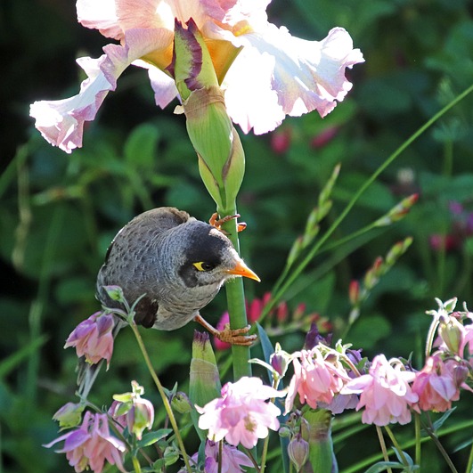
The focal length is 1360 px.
Taking its longest dimension, the ruffled petal at column 93, row 88 measures about 86mm.
In reality, the bird at column 173, row 269 is 80mm wide.
The pink columbine flower at column 240, row 412 is approximately 42mm in width.
Between the flower stem at column 368, row 184 and the pink columbine flower at column 240, row 412, the greater distance from the camera belongs to the flower stem.
The bird at column 173, row 269 and the flower petal at column 286, row 77 differ in depth, and the closer of them is the flower petal.
